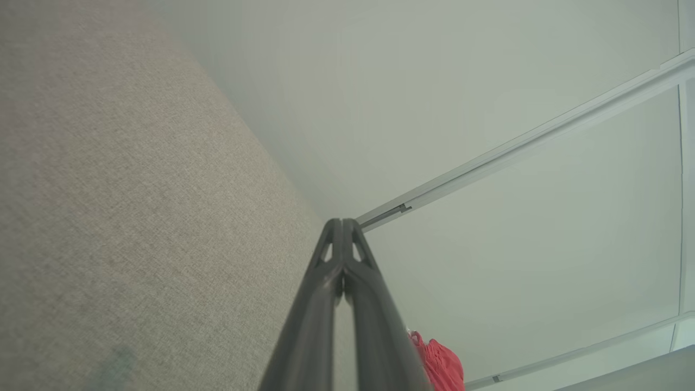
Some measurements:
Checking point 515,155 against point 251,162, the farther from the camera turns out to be point 515,155.
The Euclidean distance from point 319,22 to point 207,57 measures 265 millimetres.
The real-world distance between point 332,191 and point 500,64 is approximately 519 millimetres.
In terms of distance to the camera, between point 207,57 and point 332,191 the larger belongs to point 332,191.
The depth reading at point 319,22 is 562 millimetres.
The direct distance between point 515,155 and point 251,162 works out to 690 millimetres.
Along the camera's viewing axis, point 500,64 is 602 millimetres out.
